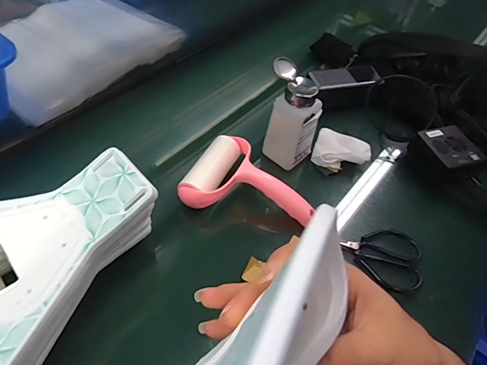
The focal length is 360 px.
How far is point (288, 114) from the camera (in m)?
0.479
